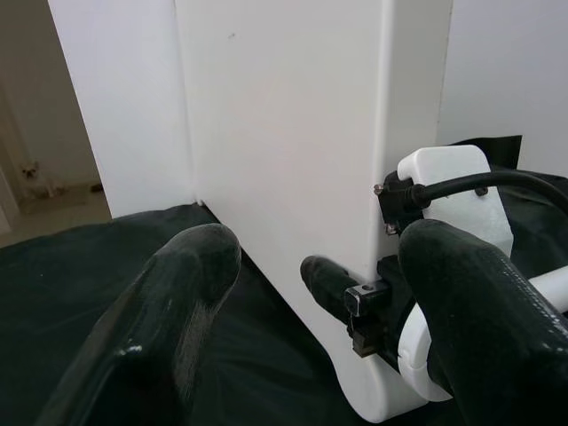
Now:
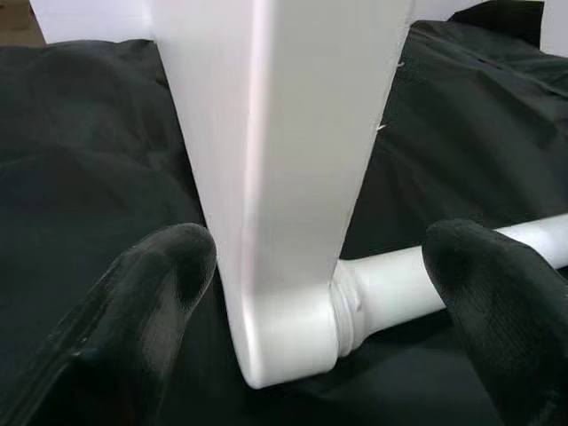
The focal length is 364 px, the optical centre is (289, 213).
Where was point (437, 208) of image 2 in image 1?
hidden
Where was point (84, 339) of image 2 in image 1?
on the gripper
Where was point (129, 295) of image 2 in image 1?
on the gripper
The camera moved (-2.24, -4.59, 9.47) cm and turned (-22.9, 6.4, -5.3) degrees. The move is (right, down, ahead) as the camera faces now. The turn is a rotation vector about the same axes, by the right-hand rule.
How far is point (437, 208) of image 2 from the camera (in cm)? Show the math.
In image 1: hidden, so can't triangulate
Depth ~ 26.6 cm
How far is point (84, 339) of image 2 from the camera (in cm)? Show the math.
In image 1: it moves with the camera, so can't triangulate
Depth ~ 5.7 cm
